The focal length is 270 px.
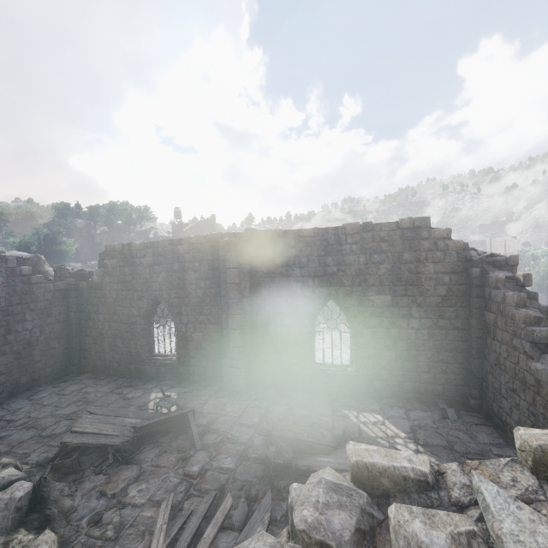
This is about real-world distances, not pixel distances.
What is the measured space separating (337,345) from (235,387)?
2382 centimetres

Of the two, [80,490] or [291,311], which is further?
[291,311]

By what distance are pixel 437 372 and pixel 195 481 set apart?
8928 millimetres

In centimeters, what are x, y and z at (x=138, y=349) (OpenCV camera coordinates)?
(-688, 384, 1390)

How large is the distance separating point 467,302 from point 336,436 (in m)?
6.62

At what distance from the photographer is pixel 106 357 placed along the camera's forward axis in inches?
567

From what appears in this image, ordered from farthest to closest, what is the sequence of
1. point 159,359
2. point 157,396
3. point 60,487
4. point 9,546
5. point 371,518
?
point 159,359 → point 157,396 → point 60,487 → point 9,546 → point 371,518

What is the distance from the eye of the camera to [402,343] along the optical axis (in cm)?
1052

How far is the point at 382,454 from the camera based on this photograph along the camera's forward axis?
2.14 m

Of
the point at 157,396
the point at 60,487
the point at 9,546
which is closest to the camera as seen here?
the point at 9,546

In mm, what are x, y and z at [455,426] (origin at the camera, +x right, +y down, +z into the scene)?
(5855, 4942, 8859)

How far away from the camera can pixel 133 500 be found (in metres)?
6.59

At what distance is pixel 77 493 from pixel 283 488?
17.1ft

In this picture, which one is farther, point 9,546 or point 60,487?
point 60,487

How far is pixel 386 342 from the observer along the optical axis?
10.7 metres

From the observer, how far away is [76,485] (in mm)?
7137

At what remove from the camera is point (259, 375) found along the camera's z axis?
1226cm

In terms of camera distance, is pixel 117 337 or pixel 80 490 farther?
pixel 117 337

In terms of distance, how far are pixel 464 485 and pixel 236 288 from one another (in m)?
10.3

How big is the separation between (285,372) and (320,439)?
167 inches

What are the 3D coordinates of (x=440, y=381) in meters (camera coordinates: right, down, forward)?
(6.24, 4.03, 10.27)

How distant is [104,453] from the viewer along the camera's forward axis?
27.4ft

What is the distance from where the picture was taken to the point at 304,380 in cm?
1165
